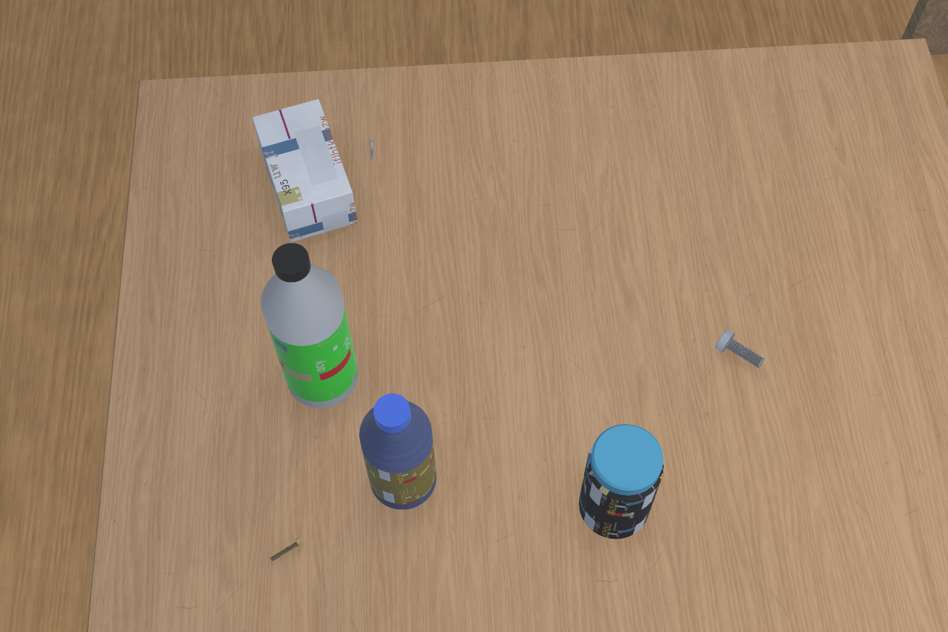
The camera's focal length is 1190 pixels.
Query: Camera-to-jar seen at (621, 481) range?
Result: 3.2 feet
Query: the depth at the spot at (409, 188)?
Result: 4.2 feet
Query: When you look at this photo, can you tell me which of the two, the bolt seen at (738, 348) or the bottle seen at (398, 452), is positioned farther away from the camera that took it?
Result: The bolt
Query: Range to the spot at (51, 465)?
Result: 6.8 feet
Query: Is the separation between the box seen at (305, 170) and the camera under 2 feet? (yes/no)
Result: No
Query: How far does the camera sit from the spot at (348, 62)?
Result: 8.2 feet
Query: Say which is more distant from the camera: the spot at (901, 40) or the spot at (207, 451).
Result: The spot at (901, 40)
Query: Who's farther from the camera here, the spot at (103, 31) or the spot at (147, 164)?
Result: The spot at (103, 31)
